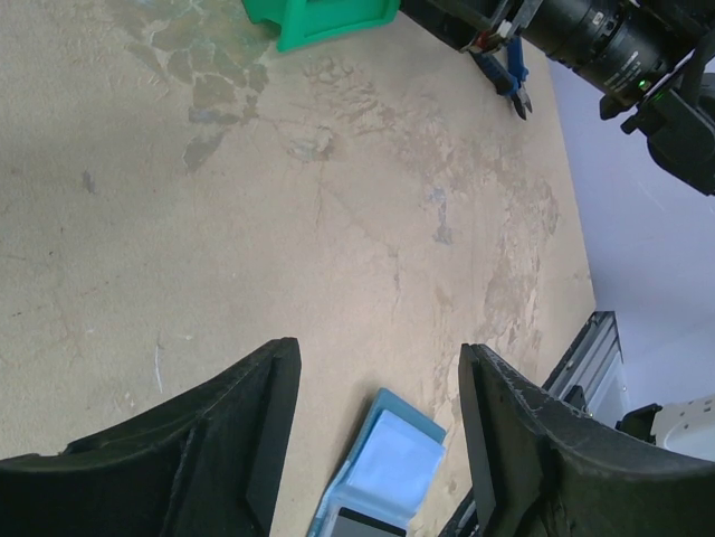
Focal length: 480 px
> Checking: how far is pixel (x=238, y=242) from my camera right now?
About 30.7 centimeters
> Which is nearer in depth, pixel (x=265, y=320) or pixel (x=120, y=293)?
Pixel (x=120, y=293)
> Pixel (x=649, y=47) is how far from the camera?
About 30.2 centimeters
